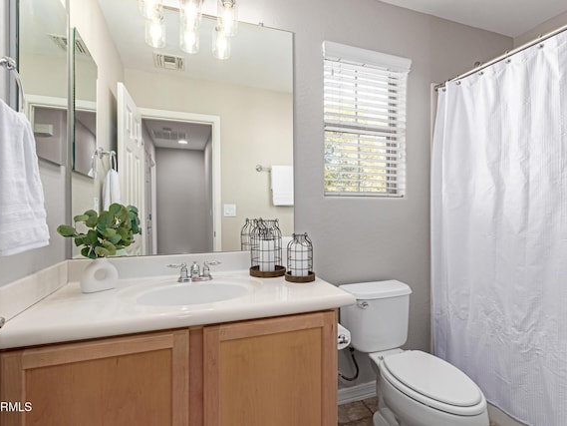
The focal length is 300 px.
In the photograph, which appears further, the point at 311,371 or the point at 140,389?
the point at 311,371

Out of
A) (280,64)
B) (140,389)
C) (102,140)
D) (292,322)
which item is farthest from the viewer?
(280,64)

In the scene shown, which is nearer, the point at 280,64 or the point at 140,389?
the point at 140,389

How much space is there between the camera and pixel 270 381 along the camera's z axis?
3.50ft

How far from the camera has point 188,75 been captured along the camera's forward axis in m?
1.51

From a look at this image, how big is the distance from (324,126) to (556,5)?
168cm

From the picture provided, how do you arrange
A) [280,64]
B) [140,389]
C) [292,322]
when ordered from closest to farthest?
[140,389], [292,322], [280,64]

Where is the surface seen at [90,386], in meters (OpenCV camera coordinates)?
(-0.56, 0.50, 0.87)

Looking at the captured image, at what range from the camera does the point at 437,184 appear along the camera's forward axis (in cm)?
195

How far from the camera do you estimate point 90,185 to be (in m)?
1.37

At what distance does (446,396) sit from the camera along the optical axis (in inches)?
47.3

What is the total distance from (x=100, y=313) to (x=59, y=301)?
0.83 ft

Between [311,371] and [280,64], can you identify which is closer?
[311,371]

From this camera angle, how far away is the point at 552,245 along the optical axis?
138cm

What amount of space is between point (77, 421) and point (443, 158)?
2.10 metres

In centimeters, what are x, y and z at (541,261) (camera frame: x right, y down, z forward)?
(120, 23, 143)

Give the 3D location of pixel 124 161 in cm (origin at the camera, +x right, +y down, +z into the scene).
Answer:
(-76, -25, 143)

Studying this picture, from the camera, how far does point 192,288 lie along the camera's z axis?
4.45 ft

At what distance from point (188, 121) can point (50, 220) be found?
74 centimetres

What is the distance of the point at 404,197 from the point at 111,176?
66.2 inches

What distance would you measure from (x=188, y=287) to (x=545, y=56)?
1.92 metres

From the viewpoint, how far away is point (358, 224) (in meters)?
1.84

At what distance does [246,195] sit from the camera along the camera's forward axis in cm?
161
